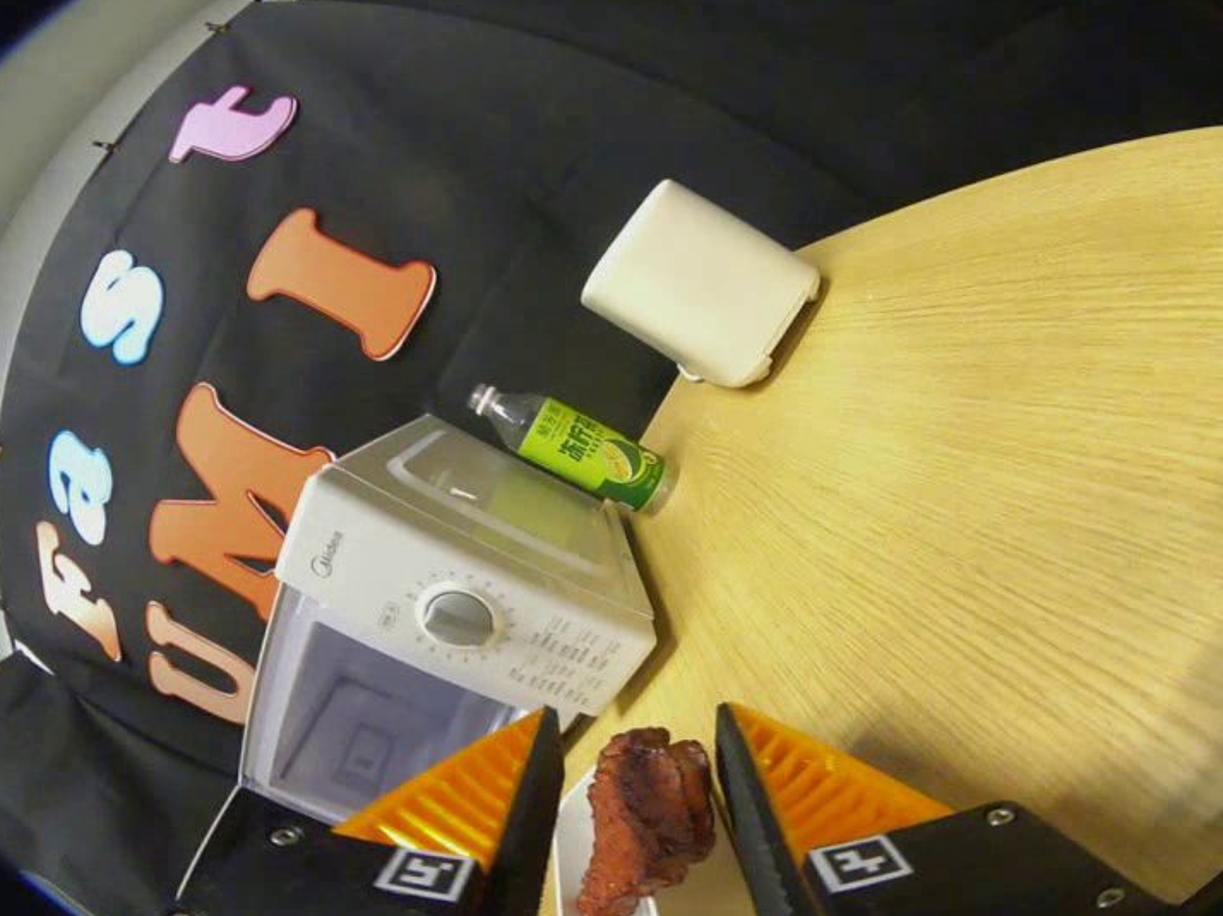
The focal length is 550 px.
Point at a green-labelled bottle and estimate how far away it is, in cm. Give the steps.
Position in the image: (578, 451)
Opposite edges: (468, 392), (655, 490)
Size in pixels = √((655 − 468)² + (490 − 392)²) = 211 px
Real size ≈ 19.8 cm
Depth = focal length × real size / size in pixels = 550 × 19.8 / 211 = 51.6 cm
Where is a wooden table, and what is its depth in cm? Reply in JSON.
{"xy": [1032, 458], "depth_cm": 14.6}
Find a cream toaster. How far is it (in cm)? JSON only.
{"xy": [703, 283], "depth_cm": 36.6}
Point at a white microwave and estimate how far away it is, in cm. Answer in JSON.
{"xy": [458, 620], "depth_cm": 29.0}
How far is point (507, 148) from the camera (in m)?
0.640
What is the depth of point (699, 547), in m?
0.375
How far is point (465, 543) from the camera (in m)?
0.298
